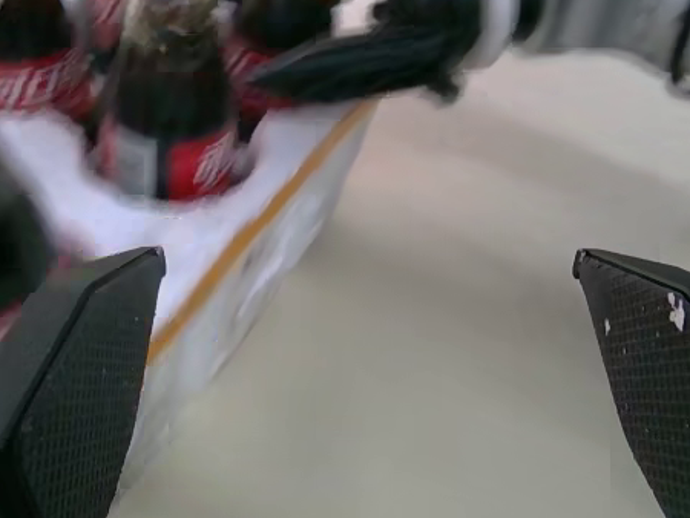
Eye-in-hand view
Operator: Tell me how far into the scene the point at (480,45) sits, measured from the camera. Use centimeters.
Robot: The camera is 25.9 centimeters from the point at (480,45).
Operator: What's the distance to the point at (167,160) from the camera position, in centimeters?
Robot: About 20.3 centimeters from the camera.
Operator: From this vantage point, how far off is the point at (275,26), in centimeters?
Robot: It's about 24.6 centimeters away.
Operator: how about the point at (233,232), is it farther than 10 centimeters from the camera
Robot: yes
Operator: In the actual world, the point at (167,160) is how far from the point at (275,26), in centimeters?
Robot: 8.3 centimeters
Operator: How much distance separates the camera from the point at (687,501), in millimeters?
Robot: The camera is 76 millimeters from the point at (687,501).
